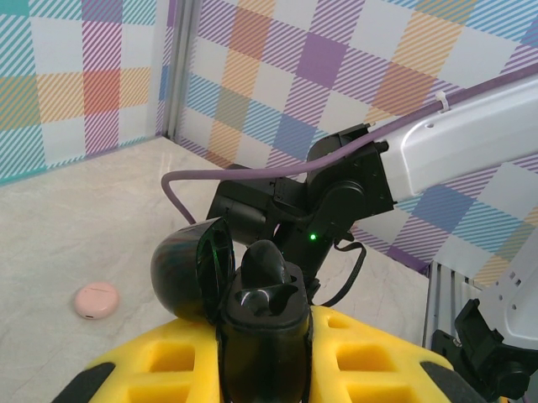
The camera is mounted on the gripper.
the round pink puck breadth (millimetres) ... 50
measured depth of the round pink puck (millimetres) ... 403
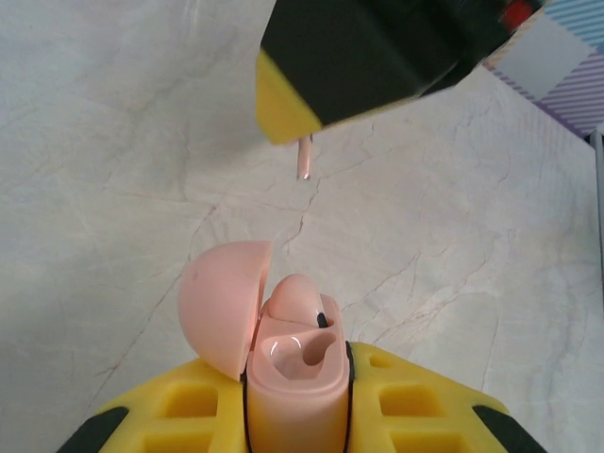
the pale pink earbud located at (294, 302) breadth (millimetres) ... 12
measured depth of the pale pink earbud located at (294, 302) (millimetres) ... 85
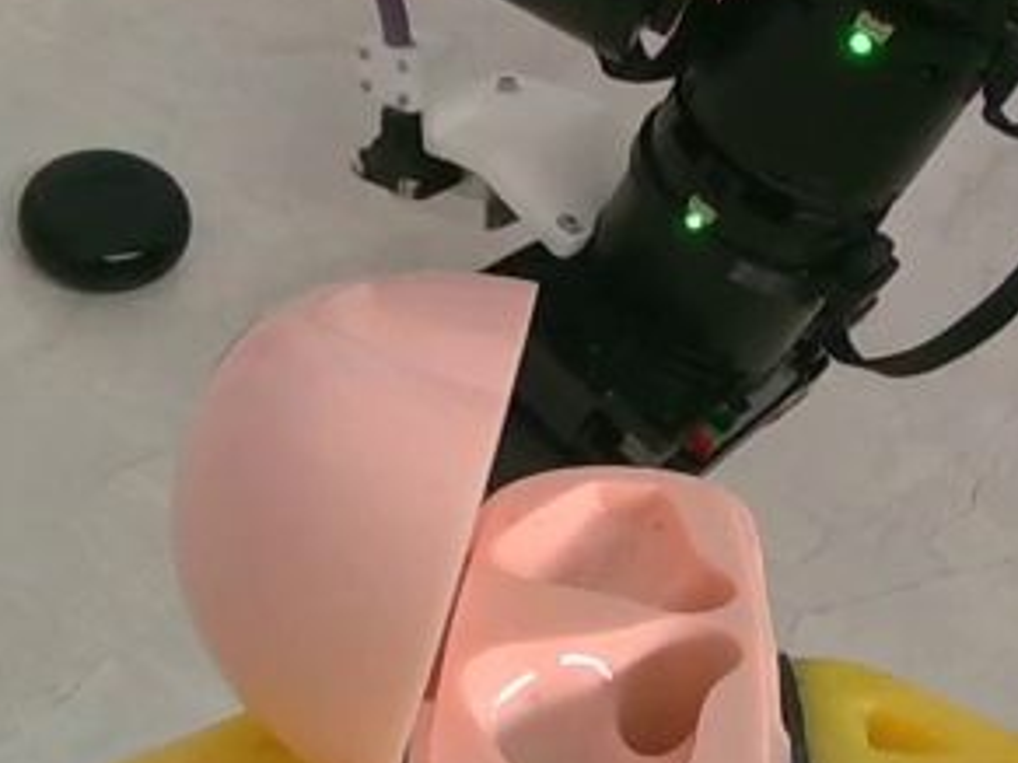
the black puck breadth (millimetres) ... 48
measured depth of the lid located at (337, 456) (millimetres) ... 69
